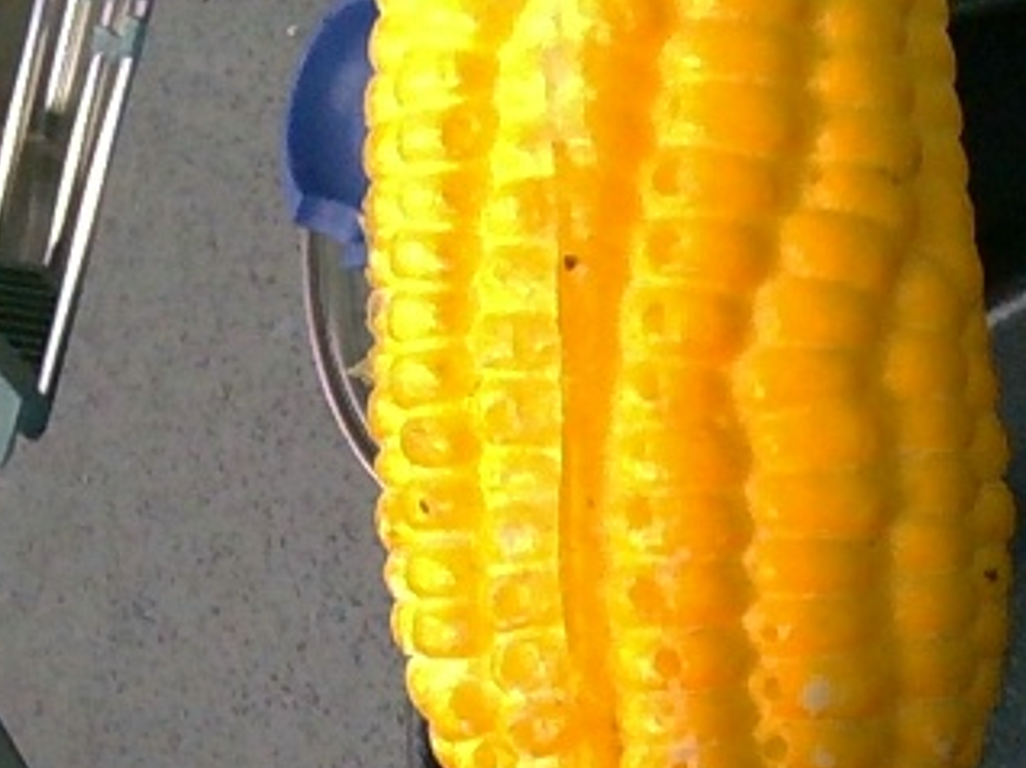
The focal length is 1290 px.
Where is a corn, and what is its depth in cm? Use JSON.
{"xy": [695, 517], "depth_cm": 7.6}
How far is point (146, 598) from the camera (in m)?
0.423
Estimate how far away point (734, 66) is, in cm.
7.6
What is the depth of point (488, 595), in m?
0.086
